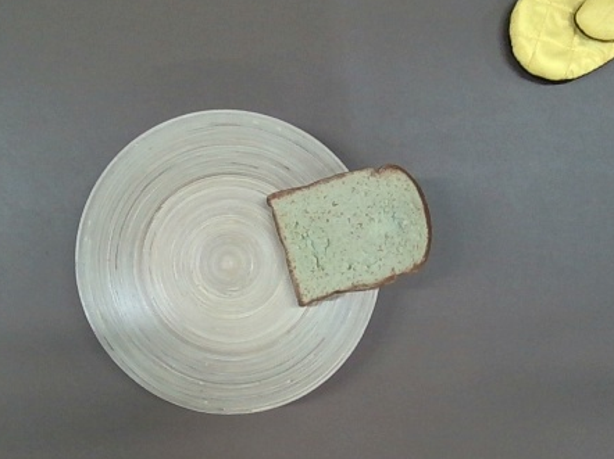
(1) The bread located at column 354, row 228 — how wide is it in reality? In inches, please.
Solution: 5.5 inches
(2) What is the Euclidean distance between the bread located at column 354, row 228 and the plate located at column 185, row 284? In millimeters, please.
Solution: 188 millimeters
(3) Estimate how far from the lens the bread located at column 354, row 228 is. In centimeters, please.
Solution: 50.1 centimeters
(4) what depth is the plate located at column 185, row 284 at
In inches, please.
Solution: 22.3 inches
